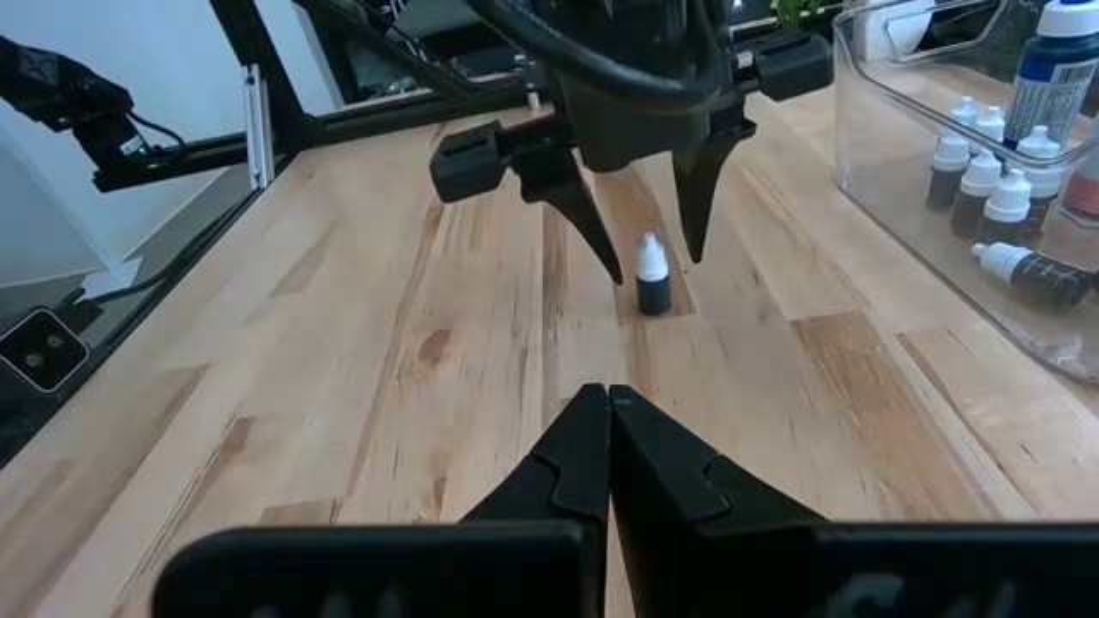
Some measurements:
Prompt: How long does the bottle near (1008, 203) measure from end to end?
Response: 3.6 cm

